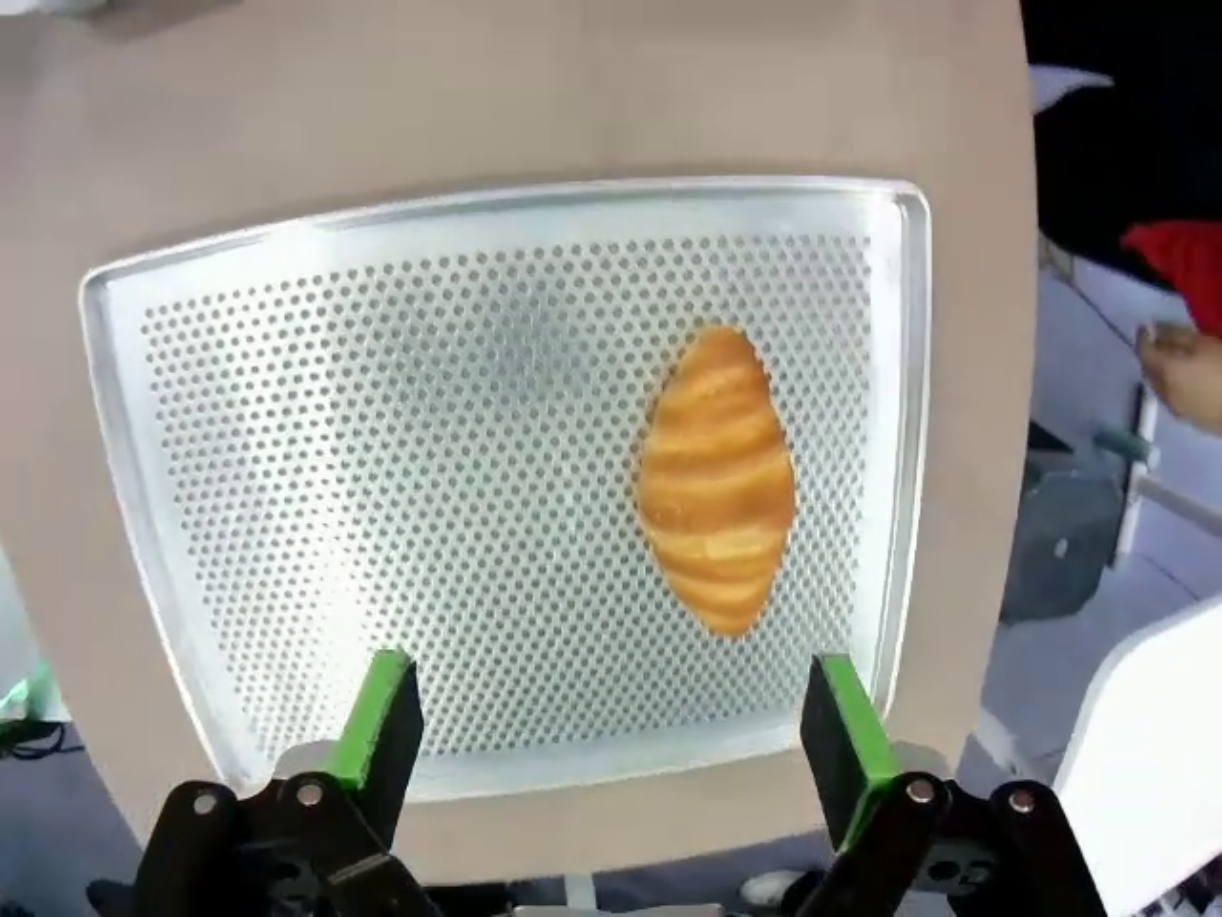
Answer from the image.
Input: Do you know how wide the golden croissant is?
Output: 6.8 cm.
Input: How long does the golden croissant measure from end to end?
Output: 14.2 cm.
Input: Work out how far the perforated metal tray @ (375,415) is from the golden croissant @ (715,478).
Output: 15.2 cm.
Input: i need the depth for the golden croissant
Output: 28.4 cm.
